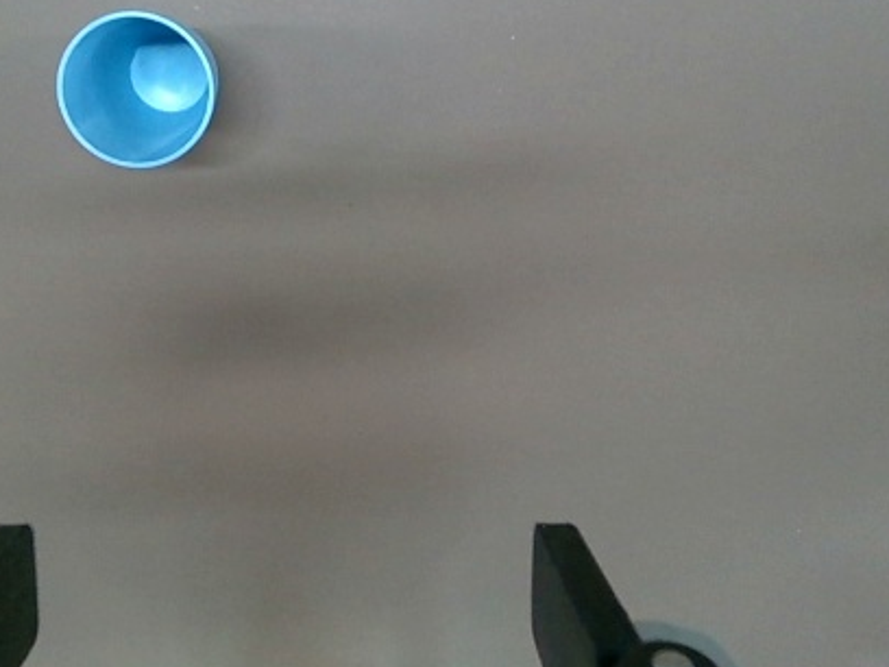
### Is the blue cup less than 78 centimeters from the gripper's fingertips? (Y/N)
Y.

